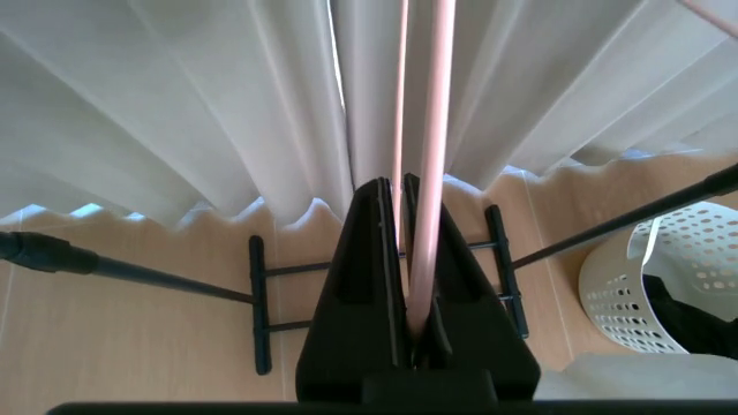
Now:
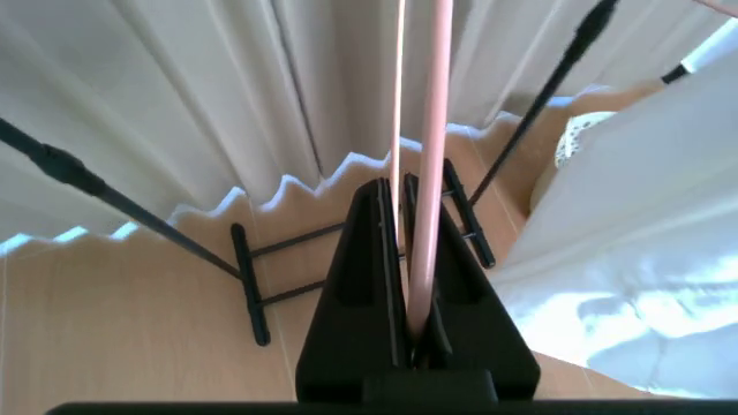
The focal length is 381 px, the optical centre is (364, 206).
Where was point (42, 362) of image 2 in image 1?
[38, 345]
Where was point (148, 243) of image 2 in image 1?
[162, 235]
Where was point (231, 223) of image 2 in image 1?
[251, 234]
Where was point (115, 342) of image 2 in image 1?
[113, 339]
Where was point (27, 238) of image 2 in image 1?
[41, 208]
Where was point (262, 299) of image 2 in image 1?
[270, 324]
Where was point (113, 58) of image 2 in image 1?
[140, 73]
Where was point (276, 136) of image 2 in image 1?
[314, 160]
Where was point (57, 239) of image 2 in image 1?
[71, 213]
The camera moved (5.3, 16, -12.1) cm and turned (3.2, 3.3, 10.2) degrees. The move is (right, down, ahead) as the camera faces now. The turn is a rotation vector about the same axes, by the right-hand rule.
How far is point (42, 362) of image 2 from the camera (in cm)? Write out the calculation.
In image 1: (38, 345)
Lens distortion: small
Corrected for the turn = (38, 345) rotated by (-3.2, -3.3, -10.2) degrees = (23, 440)
Disparity in y = 440 - 362 = 78 px
Pixels from centre = 440 - 206 = 234 px
Depth = (focal length · move down - pixels from centre · move ahead) / disparity = (381 · 16 - 234 · (-12.1)) / 78 = (6096 - (-2831.4)) / 78 = 8927.4 / 78 = 114.5 cm
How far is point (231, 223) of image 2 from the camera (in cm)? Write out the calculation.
In image 1: (251, 234)
Lens distortion: small
Corrected for the turn = (251, 234) rotated by (-3.2, -3.3, -10.2) degrees = (235, 278)
Disparity in y = 278 - 223 = 55 px
Pixels from centre = 278 - 206 = 72 px
Depth = (focal length · move down - pixels from centre · move ahead) / disparity = (381 · 16 - 72 · (-12.1)) / 55 = (6096 - (-871.2)) / 55 = 6967.2 / 55 = 126.7 cm
